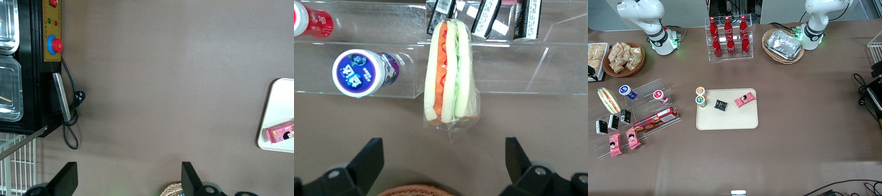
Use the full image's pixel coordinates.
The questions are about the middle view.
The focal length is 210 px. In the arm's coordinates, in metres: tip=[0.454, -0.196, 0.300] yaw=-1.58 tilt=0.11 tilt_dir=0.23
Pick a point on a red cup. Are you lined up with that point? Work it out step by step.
Red cup: pixel (303, 19)
Going straight down, the gripper lands at: (451, 120)
Gap right in the picture ≈ -0.217 m
Gap up in the picture ≈ 0.124 m
Picture right, in the arm's axes = (cos(yaw), sin(yaw)) = (cos(-1.58), sin(-1.58)) = (-0.009, -1.000)
Picture up, in the arm's axes = (-sin(yaw), cos(yaw)) = (1.000, -0.009)
Move = gap right × picture right + gap up × picture up = -0.217 × (-0.009, -1.000) + 0.124 × (1.000, -0.009) = (0.126, 0.216) m
New position = tip + move = (0.454, -0.196) + (0.126, 0.216) = (0.580, 0.020) m
Distance to move = √(0.126² + 0.216²) = 0.250 m
Lined up (within 0.02 m)? 0.250 ≥ 0.02, so no
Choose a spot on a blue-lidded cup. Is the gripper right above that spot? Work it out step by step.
Blue-lidded cup: pixel (359, 72)
Going straight down, the gripper lands at: (451, 120)
Gap right in the picture ≈ -0.101 m
Gap up in the picture ≈ 0.049 m
Picture right, in the arm's axes = (cos(yaw), sin(yaw)) = (cos(-1.58), sin(-1.58)) = (-0.009, -1.000)
Picture up, in the arm's axes = (-sin(yaw), cos(yaw)) = (1.000, -0.009)
Move = gap right × picture right + gap up × picture up = -0.101 × (-0.009, -1.000) + 0.049 × (1.000, -0.009) = (0.050, 0.101) m
New position = tip + move = (0.454, -0.196) + (0.050, 0.101) = (0.504, -0.095) m
Distance to move = √(0.050² + 0.101²) = 0.113 m
Lined up (within 0.02 m)? 0.113 ≥ 0.02, so no
